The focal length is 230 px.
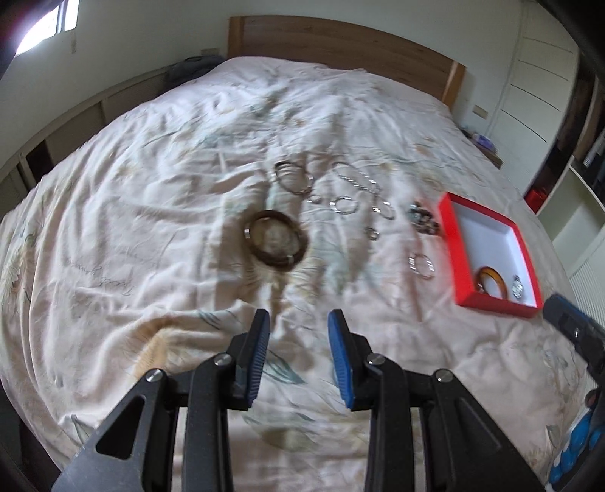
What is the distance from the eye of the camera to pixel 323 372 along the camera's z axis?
193 millimetres

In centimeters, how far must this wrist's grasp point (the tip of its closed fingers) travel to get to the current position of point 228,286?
10.6

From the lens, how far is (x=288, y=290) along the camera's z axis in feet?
0.786

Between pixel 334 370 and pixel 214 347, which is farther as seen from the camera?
pixel 334 370

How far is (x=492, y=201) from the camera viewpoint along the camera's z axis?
0.431m

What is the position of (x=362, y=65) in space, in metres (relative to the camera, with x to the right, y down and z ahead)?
(0.462, -1.399, 1.244)

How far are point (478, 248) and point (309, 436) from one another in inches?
15.36

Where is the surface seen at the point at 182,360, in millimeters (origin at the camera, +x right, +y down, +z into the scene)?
(-89, 81, 148)

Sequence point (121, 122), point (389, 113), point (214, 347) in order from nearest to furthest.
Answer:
1. point (214, 347)
2. point (121, 122)
3. point (389, 113)

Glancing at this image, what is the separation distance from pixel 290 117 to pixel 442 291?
0.543m

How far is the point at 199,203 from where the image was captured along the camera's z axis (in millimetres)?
285

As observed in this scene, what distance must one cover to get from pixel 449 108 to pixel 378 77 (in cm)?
77.5

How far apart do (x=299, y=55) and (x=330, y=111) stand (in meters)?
1.256

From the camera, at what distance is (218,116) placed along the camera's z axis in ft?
1.670

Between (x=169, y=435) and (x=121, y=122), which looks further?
(x=121, y=122)

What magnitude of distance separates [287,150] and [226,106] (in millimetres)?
395

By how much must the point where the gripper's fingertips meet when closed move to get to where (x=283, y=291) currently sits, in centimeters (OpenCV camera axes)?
(-1.6, 0.3, 10.7)

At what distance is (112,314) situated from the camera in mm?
175

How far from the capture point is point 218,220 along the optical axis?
0.841 feet

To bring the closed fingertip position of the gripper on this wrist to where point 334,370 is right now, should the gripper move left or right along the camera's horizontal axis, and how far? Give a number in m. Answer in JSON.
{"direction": "right", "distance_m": 0.032}

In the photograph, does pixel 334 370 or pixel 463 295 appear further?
pixel 463 295

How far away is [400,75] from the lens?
1238mm

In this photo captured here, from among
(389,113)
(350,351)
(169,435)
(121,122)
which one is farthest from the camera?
(389,113)

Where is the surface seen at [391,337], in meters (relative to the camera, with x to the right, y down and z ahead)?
(0.093, 0.083, 0.212)

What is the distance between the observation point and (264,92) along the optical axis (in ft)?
2.234

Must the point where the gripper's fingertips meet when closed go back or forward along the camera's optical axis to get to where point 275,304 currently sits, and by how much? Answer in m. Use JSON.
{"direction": "forward", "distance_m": 0.096}

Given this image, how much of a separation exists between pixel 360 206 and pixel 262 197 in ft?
0.476
